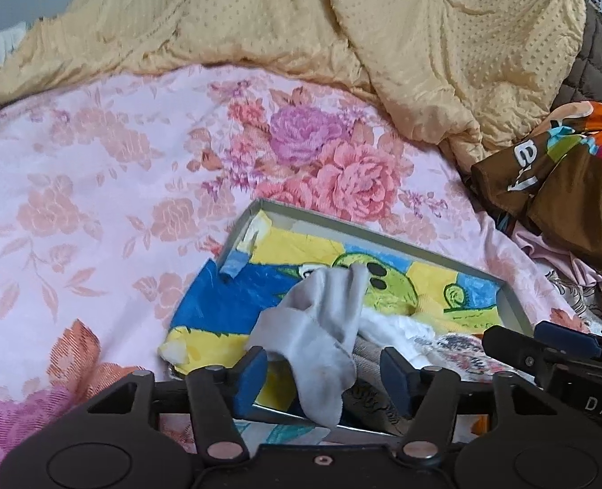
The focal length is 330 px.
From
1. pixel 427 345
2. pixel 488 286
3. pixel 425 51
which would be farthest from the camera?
pixel 425 51

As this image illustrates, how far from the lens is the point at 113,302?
200mm

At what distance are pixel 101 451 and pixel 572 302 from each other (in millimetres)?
571

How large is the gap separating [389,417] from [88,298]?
0.208m

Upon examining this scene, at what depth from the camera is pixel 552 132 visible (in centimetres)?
48.8

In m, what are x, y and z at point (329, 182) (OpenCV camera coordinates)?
(0.040, -0.089, 0.476)

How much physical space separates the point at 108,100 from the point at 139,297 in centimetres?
30.2

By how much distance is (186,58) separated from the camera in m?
0.470

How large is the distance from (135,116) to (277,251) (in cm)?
25.7

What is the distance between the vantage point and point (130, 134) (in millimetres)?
345

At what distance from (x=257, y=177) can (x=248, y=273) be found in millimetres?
158

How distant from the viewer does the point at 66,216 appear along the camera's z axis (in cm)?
21.6

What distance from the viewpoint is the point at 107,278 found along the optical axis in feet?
0.693

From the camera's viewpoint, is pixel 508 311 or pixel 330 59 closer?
pixel 508 311

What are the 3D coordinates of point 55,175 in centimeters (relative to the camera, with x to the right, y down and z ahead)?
(-21.5, -6.5, 22.9)

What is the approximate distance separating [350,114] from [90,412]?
1.831 feet

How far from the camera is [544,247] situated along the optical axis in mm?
453

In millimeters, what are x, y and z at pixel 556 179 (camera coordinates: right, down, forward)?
(440, -126, 449)

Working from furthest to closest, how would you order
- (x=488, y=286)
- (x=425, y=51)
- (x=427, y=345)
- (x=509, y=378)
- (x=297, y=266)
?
(x=425, y=51) → (x=488, y=286) → (x=297, y=266) → (x=427, y=345) → (x=509, y=378)

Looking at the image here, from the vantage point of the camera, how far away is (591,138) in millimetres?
416

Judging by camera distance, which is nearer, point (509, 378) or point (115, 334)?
point (509, 378)

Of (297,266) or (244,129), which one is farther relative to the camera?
(244,129)

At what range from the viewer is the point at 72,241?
20.9 cm
